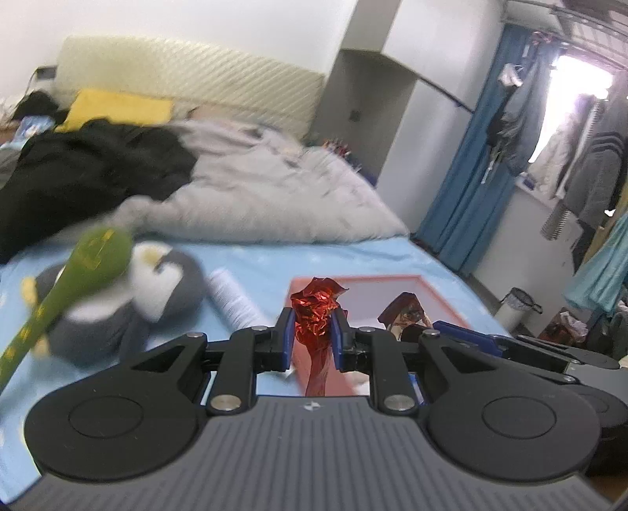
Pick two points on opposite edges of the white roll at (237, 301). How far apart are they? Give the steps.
Physical size ≈ 6.1 cm
Edge pixels: (221, 316), (247, 293)
Apparent size = √((247 − 221)² + (316 − 293)²) = 35 px
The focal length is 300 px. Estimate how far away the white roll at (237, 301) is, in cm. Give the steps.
Distance = focal length × physical size / apparent size = 300 × 6.1 / 35 = 52.3 cm
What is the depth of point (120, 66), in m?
1.234
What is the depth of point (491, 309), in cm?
199.4
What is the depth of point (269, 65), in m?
1.654
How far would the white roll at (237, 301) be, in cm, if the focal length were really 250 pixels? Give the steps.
Distance = focal length × physical size / apparent size = 250 × 6.1 / 35 = 43.6 cm
